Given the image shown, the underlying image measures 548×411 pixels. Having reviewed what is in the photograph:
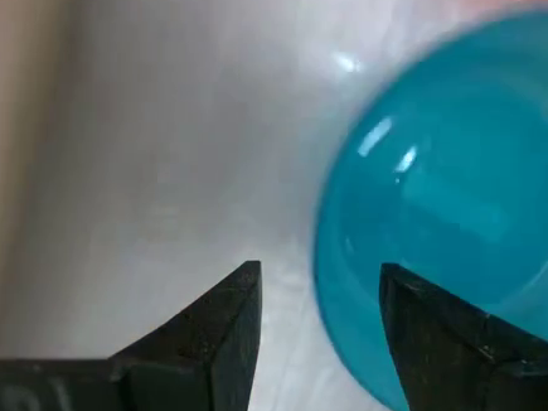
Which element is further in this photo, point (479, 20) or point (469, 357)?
point (479, 20)

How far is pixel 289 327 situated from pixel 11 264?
0.106 meters

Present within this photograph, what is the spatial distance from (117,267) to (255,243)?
0.171 ft

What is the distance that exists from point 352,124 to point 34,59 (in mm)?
107

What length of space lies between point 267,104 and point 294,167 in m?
0.024

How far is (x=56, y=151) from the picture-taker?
0.460 feet

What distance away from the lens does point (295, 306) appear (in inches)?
6.32

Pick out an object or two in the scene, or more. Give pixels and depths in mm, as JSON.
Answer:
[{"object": "blue bowl", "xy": [481, 196], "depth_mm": 149}]

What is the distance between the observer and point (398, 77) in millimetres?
140

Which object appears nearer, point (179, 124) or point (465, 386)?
point (465, 386)

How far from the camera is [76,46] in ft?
0.434

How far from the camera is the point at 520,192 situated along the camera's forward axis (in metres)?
0.150

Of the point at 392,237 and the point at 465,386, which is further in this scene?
the point at 392,237

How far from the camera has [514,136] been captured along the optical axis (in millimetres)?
145

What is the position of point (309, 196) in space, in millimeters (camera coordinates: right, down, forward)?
(13, -3, 150)

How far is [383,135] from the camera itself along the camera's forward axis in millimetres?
143

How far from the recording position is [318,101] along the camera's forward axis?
0.142m

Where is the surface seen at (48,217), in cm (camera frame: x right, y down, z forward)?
(-8.1, 0.4, 14.6)
